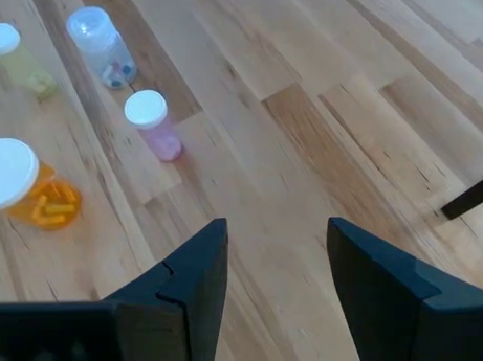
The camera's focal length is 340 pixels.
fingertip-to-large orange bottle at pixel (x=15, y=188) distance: 17 cm
